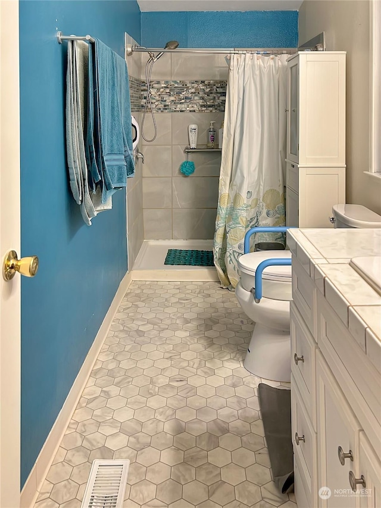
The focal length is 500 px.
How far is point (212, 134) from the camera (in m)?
4.605
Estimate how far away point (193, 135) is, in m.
4.598
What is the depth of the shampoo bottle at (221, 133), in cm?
426.6
